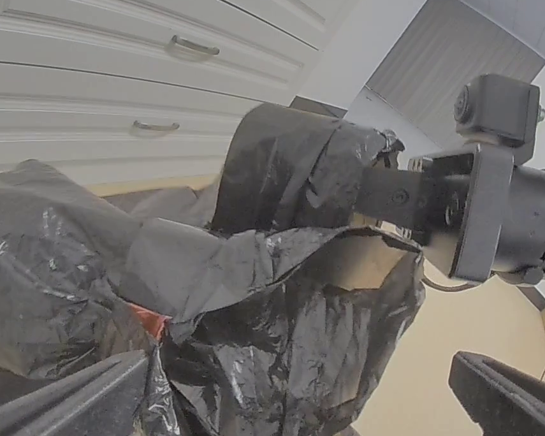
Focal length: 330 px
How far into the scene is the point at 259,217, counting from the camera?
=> ~15.9 cm
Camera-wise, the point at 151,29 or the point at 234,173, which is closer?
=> The point at 234,173
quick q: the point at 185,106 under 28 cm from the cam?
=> No
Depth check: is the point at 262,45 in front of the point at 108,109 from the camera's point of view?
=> No
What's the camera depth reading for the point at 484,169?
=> ~10.0 cm
